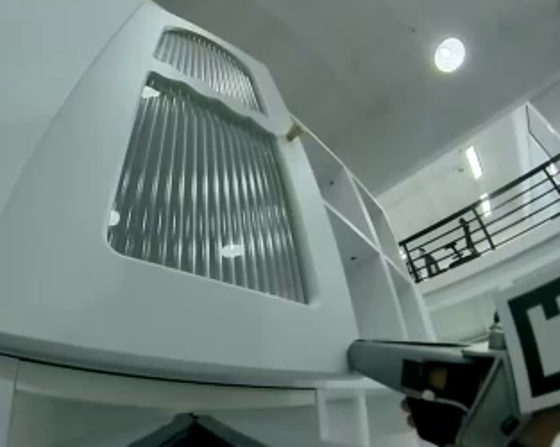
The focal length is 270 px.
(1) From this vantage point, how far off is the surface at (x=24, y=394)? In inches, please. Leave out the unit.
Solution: 2.9
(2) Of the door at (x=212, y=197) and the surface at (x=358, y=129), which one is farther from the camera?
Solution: surface at (x=358, y=129)
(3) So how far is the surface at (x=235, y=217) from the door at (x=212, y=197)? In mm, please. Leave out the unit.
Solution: 25
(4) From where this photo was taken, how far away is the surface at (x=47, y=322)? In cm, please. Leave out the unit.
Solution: 8.6
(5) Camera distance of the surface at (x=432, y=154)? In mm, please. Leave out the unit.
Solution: 4920
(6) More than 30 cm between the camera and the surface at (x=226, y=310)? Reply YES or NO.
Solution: NO
